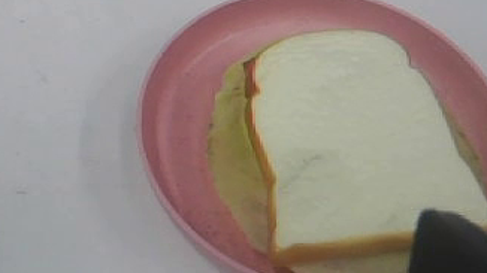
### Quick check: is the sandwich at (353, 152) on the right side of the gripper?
yes

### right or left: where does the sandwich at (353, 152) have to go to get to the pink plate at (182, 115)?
left

